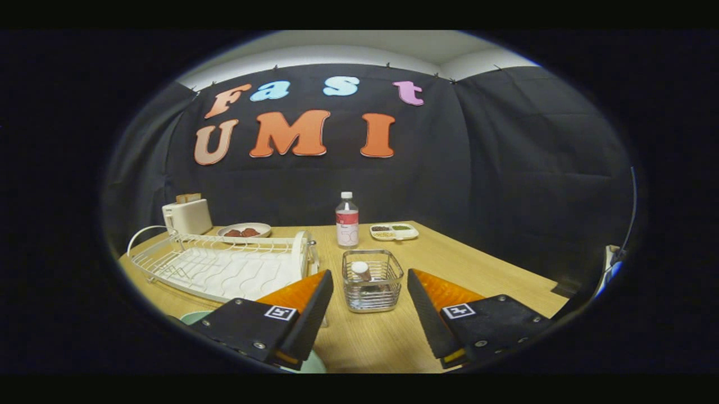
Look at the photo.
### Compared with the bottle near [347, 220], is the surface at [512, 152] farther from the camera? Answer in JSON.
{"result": true}

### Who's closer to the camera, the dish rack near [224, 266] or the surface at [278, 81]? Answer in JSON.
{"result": "dish rack near [224, 266]"}

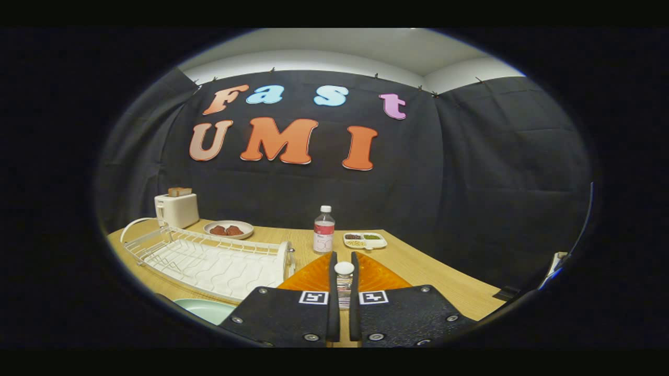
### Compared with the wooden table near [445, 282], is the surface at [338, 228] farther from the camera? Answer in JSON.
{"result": true}

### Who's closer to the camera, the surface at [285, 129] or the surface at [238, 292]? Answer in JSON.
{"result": "surface at [238, 292]"}

